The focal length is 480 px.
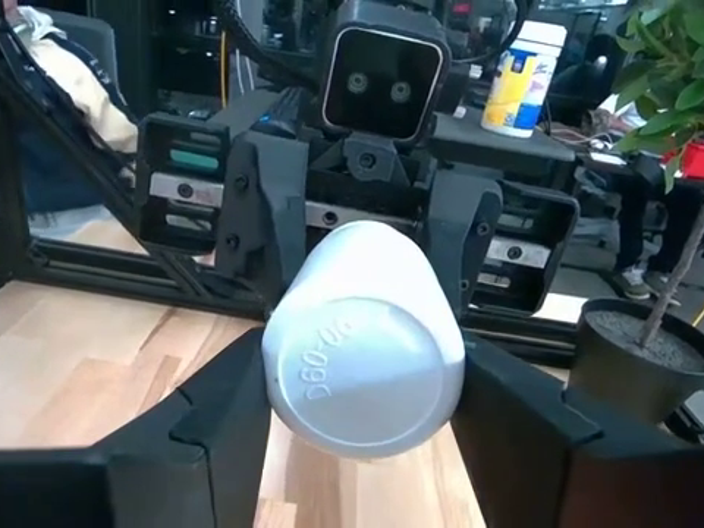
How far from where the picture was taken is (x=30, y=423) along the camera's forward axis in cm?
35.5

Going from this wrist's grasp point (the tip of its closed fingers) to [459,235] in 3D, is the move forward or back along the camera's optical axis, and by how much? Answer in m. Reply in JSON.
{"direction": "forward", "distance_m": 0.055}

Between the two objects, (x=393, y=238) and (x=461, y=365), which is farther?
(x=393, y=238)

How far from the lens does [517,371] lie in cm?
8.3

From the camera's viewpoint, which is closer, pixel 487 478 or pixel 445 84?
pixel 487 478

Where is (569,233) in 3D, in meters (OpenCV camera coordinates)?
(0.093, -0.013, 0.209)

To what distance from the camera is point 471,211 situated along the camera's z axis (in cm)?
17.7

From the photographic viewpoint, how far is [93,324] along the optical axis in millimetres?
472

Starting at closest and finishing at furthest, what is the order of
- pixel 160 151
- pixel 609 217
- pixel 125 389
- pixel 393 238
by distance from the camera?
pixel 393 238, pixel 160 151, pixel 125 389, pixel 609 217

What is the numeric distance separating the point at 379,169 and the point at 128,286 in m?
0.419

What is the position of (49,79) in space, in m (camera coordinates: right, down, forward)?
(-0.293, -0.178, 0.435)

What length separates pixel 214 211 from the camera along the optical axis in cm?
20.1

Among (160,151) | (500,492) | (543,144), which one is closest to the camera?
(500,492)

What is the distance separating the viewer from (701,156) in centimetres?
198.8

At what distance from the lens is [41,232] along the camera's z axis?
543 millimetres

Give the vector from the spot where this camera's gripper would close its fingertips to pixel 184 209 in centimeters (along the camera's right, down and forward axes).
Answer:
(-7.5, -4.2, 9.0)

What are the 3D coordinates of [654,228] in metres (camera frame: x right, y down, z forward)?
(1.613, -0.192, 2.635)

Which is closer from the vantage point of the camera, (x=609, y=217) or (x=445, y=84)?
(x=445, y=84)

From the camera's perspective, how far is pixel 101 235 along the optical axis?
601mm

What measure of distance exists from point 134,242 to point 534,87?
80.8 cm

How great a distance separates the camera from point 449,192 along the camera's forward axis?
0.591 feet

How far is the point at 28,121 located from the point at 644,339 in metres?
0.619

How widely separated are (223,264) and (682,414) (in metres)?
0.499

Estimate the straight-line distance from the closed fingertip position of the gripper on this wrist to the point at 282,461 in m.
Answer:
0.305

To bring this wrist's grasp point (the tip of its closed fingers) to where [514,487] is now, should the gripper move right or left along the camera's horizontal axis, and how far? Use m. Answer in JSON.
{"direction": "right", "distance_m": 0.023}

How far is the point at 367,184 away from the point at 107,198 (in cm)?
36.7
